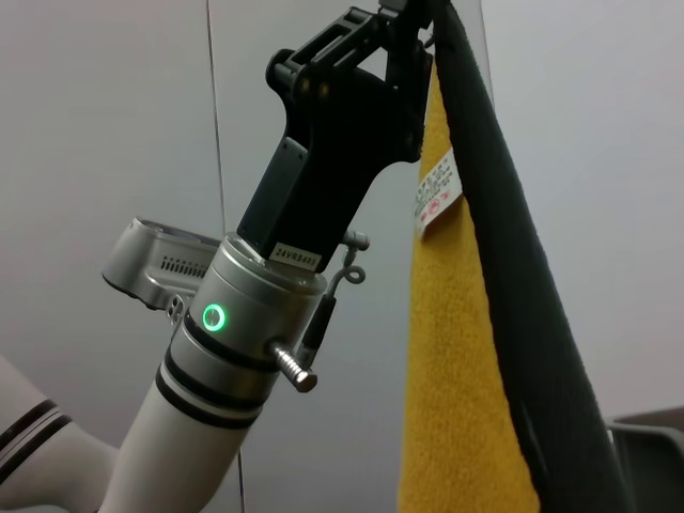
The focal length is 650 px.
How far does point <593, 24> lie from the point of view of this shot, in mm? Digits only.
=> 773
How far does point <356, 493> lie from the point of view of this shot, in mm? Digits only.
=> 748
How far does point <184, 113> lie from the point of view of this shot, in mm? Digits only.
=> 781
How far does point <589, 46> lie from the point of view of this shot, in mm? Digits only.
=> 781
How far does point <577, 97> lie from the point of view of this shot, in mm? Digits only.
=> 799
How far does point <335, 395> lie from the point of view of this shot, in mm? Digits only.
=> 770
